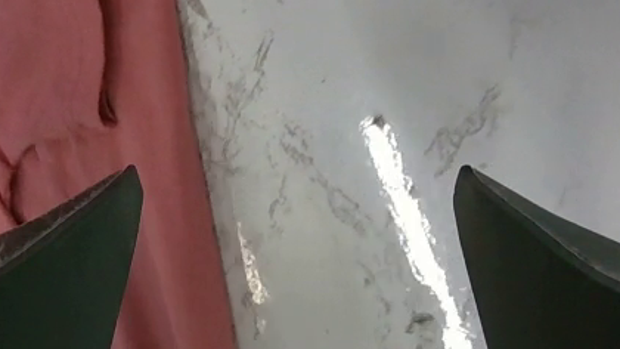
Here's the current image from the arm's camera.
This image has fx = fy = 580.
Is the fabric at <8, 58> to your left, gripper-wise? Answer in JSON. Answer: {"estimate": true}
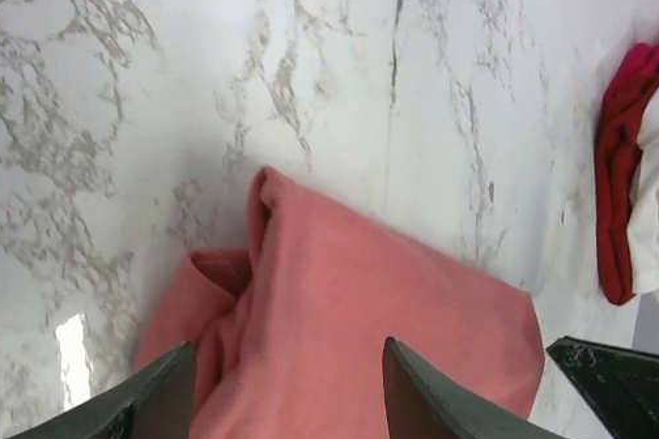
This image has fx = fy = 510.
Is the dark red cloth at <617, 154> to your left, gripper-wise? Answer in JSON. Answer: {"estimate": false}
